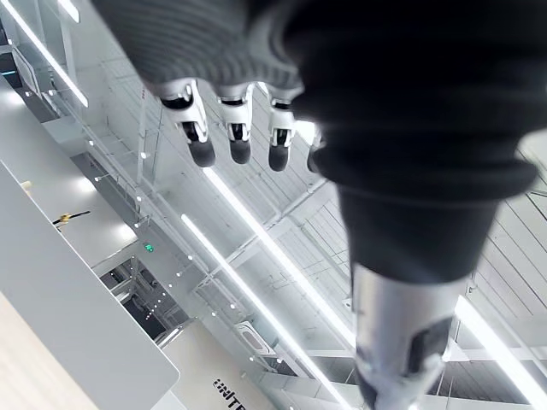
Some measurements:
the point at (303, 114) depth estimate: 0.055 m
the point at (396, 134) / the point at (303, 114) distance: 0.019 m
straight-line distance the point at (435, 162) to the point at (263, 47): 0.041 m
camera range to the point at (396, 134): 0.047 m
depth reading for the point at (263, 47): 0.055 m
